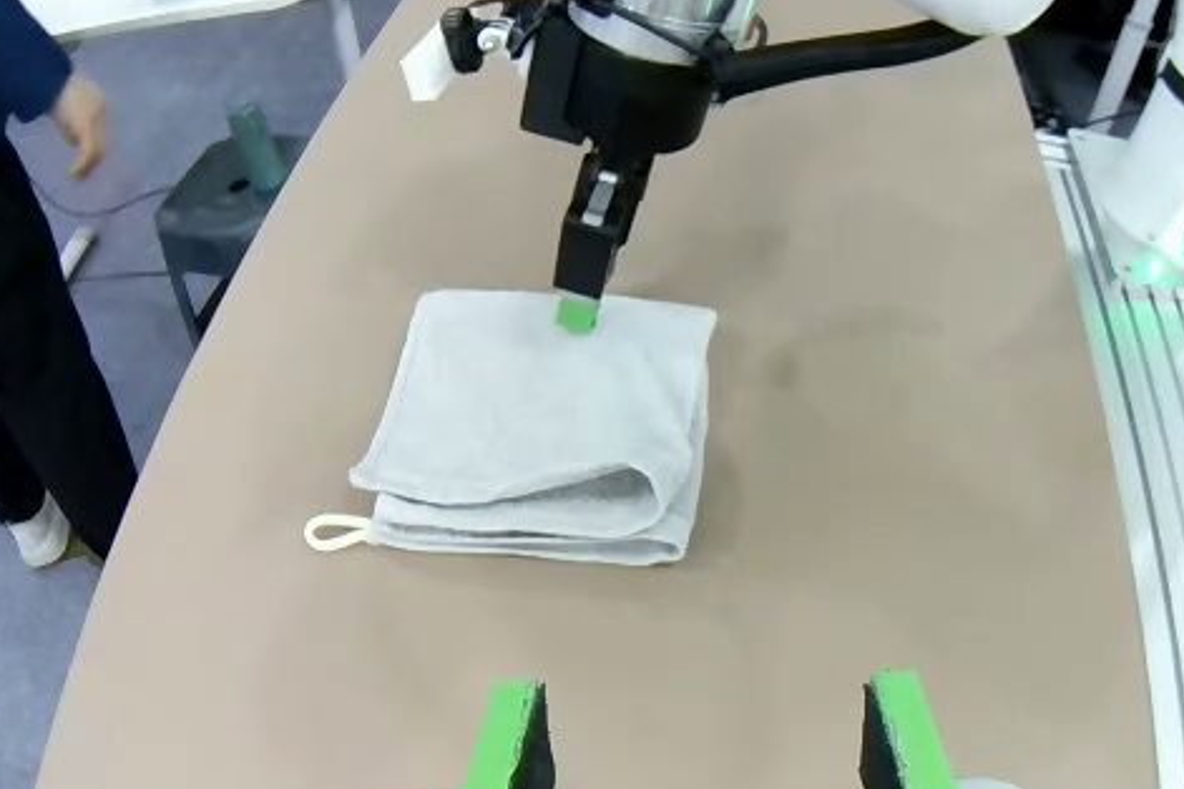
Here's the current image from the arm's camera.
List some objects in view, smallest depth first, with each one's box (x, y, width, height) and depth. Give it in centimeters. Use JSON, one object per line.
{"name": "white folded towel", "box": [307, 291, 409, 274], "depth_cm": 51.6}
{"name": "black stool", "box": [153, 136, 154, 208], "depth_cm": 127.0}

